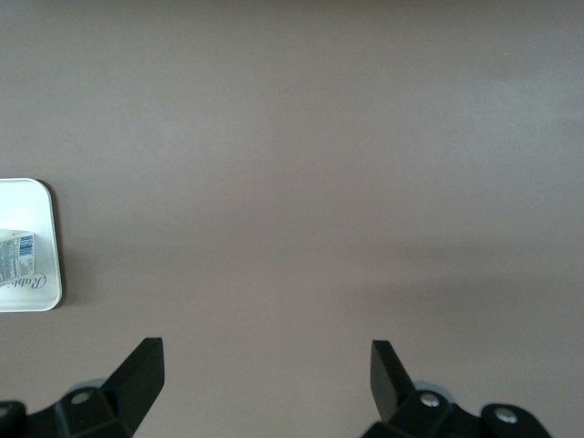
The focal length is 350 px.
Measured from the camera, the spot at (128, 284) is 23.1 in away.
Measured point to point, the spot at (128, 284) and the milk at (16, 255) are 6.6 in apart.
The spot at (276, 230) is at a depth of 22.5 in.
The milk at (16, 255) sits 21.3 in from the camera.
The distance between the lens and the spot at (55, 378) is 24.0 in.
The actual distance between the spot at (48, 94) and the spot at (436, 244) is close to 25.9 in.
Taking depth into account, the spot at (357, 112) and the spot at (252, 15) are 8.4 in apart.
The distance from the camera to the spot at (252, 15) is 20.7 in.
